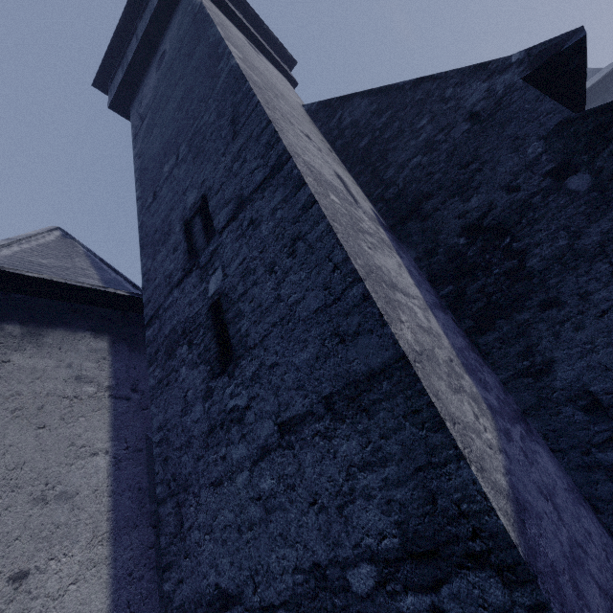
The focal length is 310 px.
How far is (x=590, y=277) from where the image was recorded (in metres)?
3.23

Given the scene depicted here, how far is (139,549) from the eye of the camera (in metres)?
3.76

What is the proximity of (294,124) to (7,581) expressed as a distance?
6.18 m

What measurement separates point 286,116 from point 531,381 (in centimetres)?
470

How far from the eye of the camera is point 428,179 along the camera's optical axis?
15.4 ft

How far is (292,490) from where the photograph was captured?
7.41 feet

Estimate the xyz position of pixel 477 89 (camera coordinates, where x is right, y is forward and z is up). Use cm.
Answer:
(247, 443, 314)

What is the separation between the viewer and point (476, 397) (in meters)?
2.42

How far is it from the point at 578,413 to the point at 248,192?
416cm

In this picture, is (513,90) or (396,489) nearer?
(396,489)

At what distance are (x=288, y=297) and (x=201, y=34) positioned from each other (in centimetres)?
593

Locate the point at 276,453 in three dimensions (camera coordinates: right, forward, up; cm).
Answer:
(-24, 243, -117)

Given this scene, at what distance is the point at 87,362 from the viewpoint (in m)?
4.58

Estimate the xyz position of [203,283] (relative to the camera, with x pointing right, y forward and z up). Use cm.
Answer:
(-126, 375, 29)

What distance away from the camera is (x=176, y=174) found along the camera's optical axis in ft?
16.5

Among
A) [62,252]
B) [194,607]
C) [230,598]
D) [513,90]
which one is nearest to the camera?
[230,598]

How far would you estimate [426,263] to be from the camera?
4.46 m

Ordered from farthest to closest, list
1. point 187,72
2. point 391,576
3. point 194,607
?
point 187,72 > point 194,607 > point 391,576

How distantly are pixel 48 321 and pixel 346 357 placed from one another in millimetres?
4731

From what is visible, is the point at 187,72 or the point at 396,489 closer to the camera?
the point at 396,489

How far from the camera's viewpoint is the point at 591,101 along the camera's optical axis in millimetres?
15117

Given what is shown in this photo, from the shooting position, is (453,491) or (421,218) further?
(421,218)

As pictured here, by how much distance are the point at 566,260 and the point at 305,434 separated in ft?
11.2
